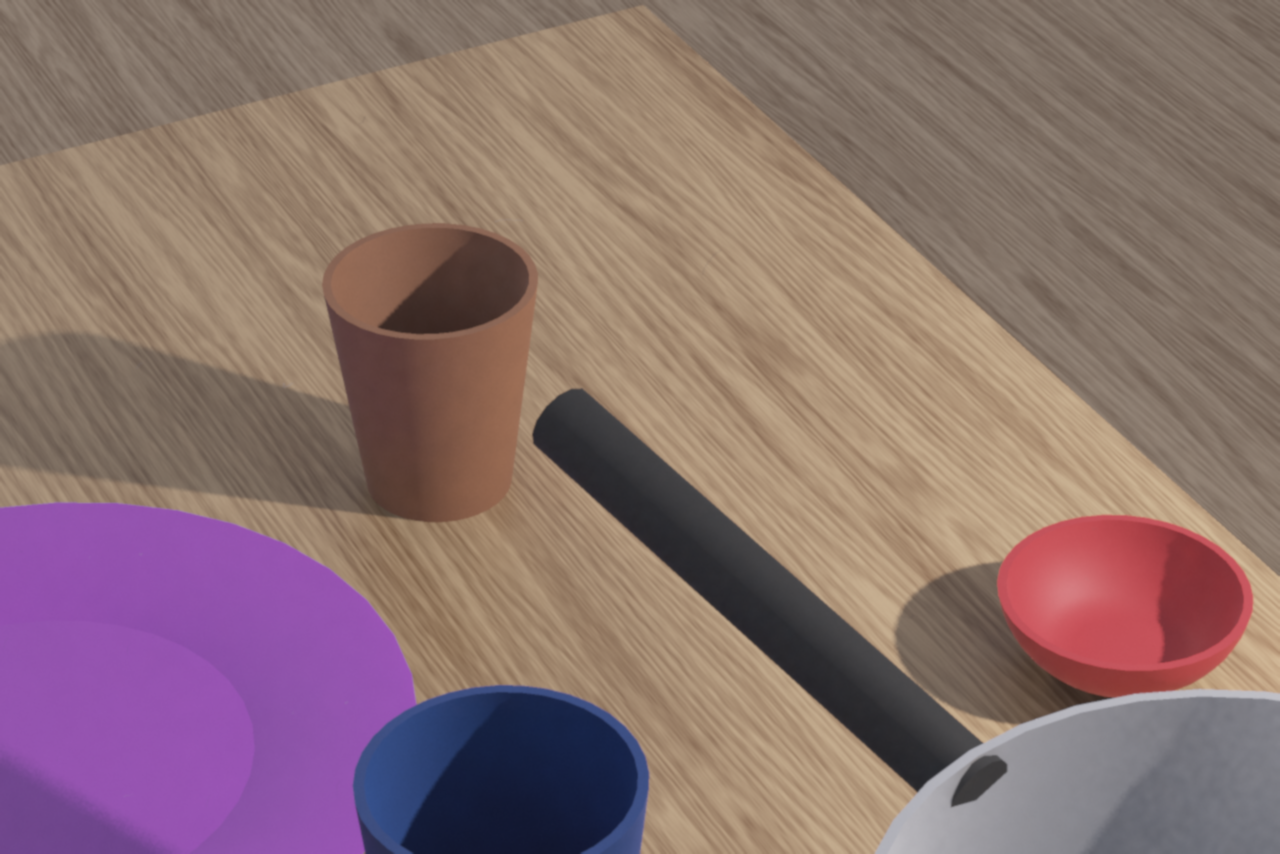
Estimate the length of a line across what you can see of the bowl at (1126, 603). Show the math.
Actual size ~ 8.1 cm
Endpoints: (1005, 618), (1251, 589)
Size in pixels = sqrt((1251 - 1005)**2 + (618 - 589)**2) = 248 px
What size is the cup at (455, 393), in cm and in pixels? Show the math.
Actual size ~ 10.1 cm
Endpoints: (417, 224), (482, 512)
Size in pixels = sqrt((482 - 417)**2 + (512 - 224)**2) = 295 px
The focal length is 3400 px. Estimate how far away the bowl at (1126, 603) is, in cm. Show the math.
Distance = focal length * actual size / size in pixels = 3400 * 8.1 / 248 = 111.0 cm
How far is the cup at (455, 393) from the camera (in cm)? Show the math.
Distance = focal length * actual size / size in pixels = 3400 * 10.1 / 295 = 116.4 cm
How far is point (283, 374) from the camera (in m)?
1.241
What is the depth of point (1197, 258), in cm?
255.6
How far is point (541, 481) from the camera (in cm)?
118.6
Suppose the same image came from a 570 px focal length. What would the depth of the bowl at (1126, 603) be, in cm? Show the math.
Distance = focal length * actual size / size in pixels = 570 * 8.1 / 248 = 18.6 cm
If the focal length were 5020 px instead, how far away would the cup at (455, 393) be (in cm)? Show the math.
Distance = focal length * actual size / size in pixels = 5020 * 10.1 / 295 = 171.9 cm
